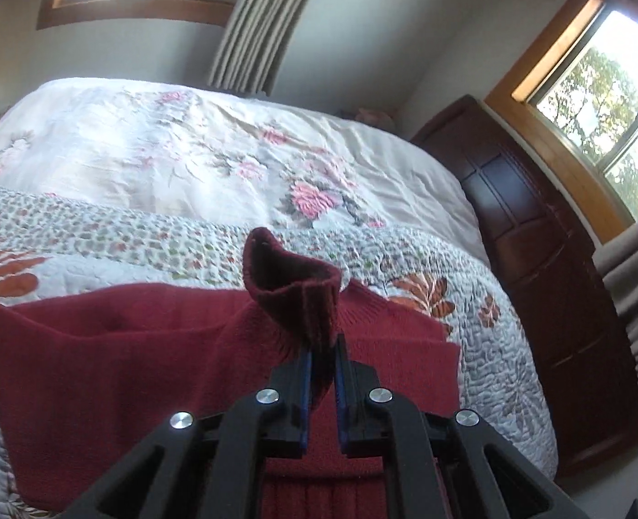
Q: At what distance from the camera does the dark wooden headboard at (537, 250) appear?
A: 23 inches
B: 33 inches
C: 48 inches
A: B
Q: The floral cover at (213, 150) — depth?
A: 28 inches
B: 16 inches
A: A
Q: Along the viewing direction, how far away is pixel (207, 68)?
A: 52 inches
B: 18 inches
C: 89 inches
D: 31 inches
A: A
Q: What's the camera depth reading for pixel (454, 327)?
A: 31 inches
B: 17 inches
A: B
